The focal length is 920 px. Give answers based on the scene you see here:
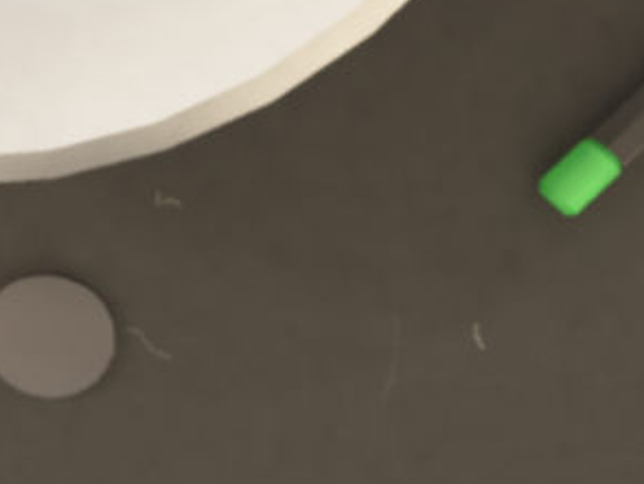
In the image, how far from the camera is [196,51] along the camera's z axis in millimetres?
105

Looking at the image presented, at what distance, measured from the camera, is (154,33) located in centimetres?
11.0

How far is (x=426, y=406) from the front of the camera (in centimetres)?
15.9

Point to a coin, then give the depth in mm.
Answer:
[49, 333], 145 mm

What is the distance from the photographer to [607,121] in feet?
0.475
